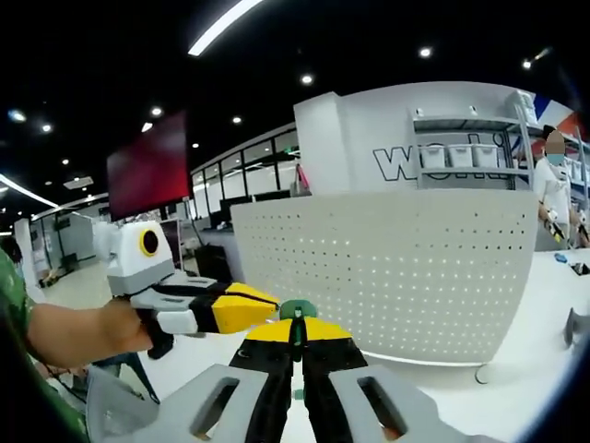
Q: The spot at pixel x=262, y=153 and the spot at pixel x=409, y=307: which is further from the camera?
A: Farther: the spot at pixel x=262, y=153
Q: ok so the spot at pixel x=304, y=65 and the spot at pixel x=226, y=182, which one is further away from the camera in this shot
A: The spot at pixel x=226, y=182.
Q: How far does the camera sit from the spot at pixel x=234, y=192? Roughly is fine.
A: I'd estimate 5.0 metres.
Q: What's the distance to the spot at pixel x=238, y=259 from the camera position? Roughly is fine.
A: Somewhere near 2.4 metres.
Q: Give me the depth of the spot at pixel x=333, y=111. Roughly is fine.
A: Estimated at 2.4 metres.
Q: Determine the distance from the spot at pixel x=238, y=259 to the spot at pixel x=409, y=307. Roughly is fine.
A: That's roughly 2.3 metres.
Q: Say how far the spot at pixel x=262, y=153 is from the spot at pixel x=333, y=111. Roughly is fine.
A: 2.2 metres
